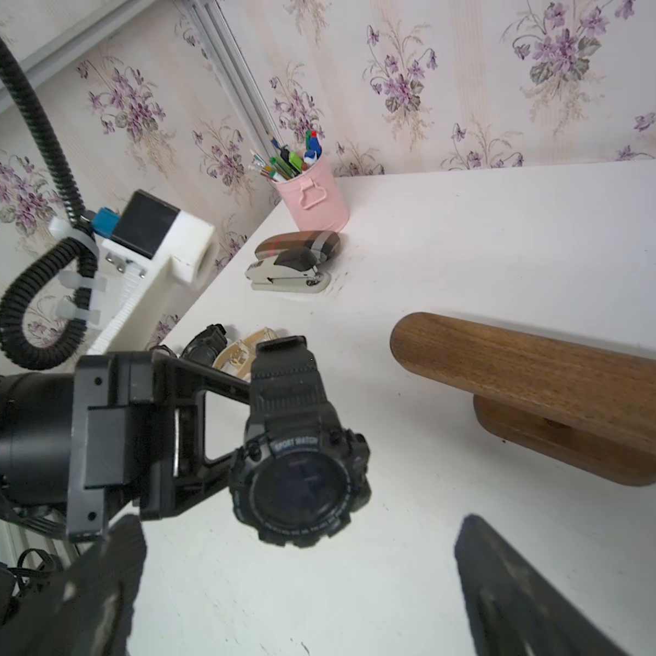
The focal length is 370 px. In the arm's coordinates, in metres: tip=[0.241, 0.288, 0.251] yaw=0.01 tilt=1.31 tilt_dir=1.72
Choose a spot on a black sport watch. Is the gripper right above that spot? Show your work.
Black sport watch: at (299, 482)
Spot straight below the gripper: below the picture
Error right in the picture ≈ -0.012 m
Error up in the picture ≈ 0.026 m
Picture right, in the arm's axes = (cos(yaw), sin(yaw)) = (cos(0.01), sin(0.01)) = (1.000, 0.010)
Picture up, in the arm's axes = (-sin(yaw), cos(yaw)) = (-0.010, 1.000)
Move = error right * picture right + error up * picture up = -0.012 * (1.000, 0.010) + 0.026 * (-0.010, 1.000) = (-0.012, 0.026) m
New position = tip + move = (0.241, 0.288) + (-0.012, 0.026) = (0.229, 0.314) m
Length of the move = sqrt((-0.012)^2 + 0.026^2) = 0.029 m
Lined up (within 0.02 m)? 0.029 >= 0.02, so no
